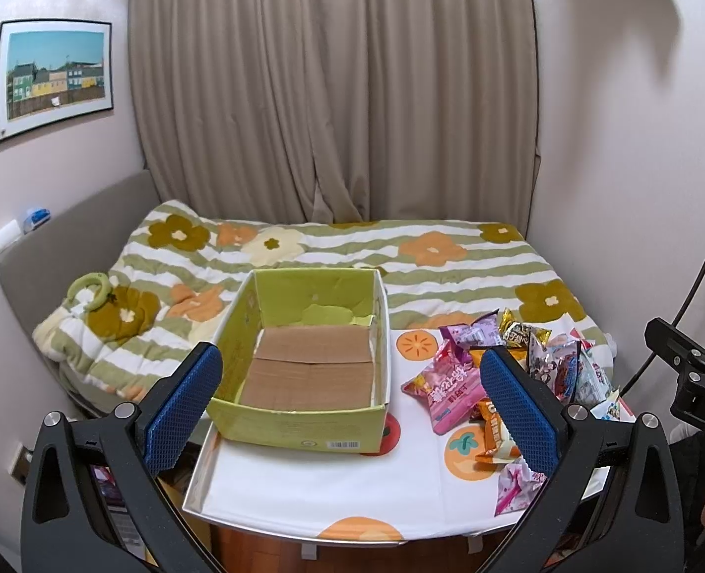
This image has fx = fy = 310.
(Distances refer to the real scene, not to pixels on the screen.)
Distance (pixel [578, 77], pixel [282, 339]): 133.2 centimetres
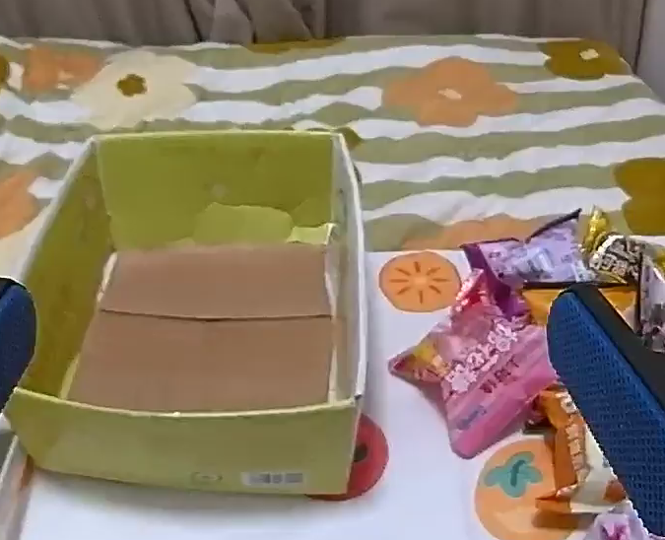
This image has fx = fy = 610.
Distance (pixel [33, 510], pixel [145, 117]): 90.3 centimetres
